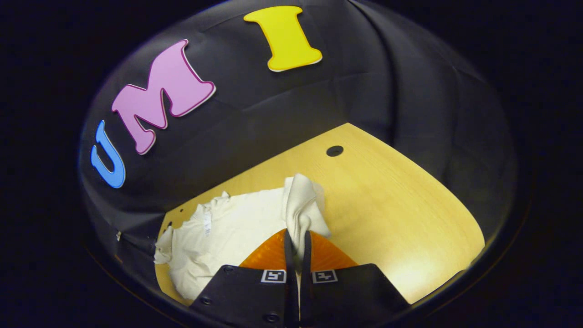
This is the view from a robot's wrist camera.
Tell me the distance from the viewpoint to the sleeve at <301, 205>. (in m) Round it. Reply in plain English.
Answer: The distance from the camera to the sleeve at <301, 205> is 0.14 m.
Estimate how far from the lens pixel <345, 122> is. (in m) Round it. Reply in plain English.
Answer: Pixel <345, 122> is at a depth of 0.53 m.
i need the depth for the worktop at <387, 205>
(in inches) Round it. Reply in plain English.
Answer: In camera coordinates, the worktop at <387, 205> has a depth of 9 in.
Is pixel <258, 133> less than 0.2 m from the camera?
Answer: no
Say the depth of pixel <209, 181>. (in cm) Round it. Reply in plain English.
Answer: From where the picture was taken, pixel <209, 181> is about 51 cm away.
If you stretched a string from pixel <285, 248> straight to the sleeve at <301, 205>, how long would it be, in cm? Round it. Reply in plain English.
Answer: Measured point to point, pixel <285, 248> and the sleeve at <301, 205> are 6 cm apart.
